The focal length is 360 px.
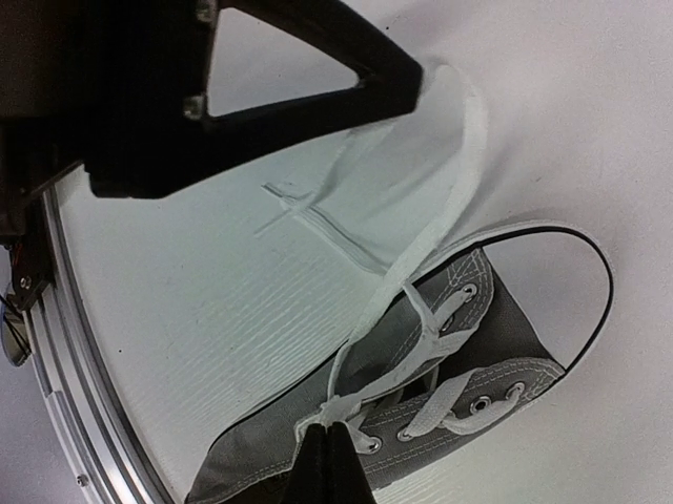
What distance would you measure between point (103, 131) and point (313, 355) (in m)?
0.173

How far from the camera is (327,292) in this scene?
0.697 feet

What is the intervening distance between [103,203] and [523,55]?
1.211 feet

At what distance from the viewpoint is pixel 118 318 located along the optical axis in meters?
0.257

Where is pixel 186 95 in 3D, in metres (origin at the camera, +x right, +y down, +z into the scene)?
(-0.029, -0.033, 0.066)

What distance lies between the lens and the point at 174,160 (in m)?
0.071

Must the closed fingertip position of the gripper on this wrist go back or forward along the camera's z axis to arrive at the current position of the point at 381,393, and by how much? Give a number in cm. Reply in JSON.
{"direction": "forward", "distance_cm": 4.6}

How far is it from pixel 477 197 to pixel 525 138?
53 mm

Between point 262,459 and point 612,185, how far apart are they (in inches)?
10.10

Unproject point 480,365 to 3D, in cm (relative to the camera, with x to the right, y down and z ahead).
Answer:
(6.2, 4.7, 13.6)

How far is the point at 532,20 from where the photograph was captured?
0.210m

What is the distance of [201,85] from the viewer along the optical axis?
0.067 metres

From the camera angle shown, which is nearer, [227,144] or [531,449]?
[227,144]

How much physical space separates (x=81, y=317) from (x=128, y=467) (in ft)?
0.445

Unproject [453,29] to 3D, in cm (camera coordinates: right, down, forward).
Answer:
(9.4, -16.7, 22.6)

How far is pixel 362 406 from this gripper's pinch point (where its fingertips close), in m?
0.047

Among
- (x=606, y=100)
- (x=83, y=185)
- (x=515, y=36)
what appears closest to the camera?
(x=606, y=100)

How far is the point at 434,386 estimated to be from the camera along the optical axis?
0.137 m

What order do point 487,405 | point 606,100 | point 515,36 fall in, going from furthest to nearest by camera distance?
point 515,36
point 606,100
point 487,405

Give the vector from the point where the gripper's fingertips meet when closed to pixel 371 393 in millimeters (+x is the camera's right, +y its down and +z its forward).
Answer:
(15, 7, 47)

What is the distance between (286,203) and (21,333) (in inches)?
12.95

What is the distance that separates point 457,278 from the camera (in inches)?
6.35

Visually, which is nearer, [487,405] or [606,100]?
[487,405]

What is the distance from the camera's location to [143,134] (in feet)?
0.213

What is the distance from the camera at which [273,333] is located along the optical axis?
0.217 meters

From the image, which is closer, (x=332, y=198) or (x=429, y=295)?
(x=429, y=295)

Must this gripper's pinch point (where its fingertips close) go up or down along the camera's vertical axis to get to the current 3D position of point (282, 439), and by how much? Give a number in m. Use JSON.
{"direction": "down", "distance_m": 0.043}
